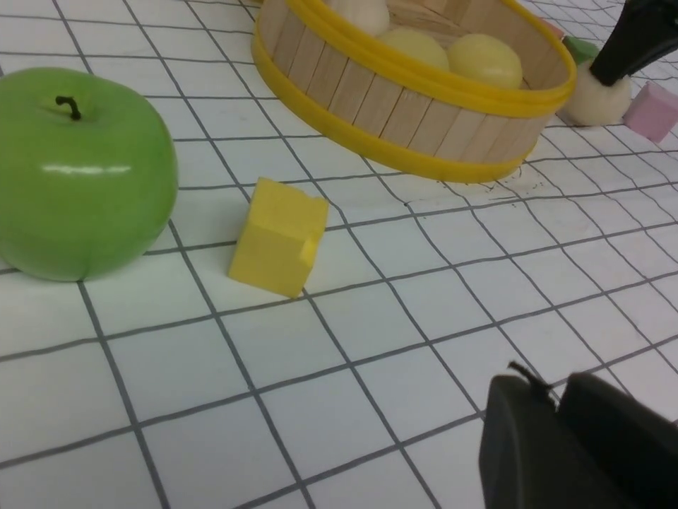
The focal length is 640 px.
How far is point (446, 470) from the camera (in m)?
0.251
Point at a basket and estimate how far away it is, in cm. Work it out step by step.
Location: (447, 128)
Edge pixels: (273, 91), (571, 91)
Span in the image = 571 − 273 = 298 px
Real span ≈ 18.8 cm
Distance = focal length × real span / span in the image = 640 × 18.8 / 298 = 40.4 cm
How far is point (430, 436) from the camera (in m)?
0.260
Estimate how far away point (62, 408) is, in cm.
21.6
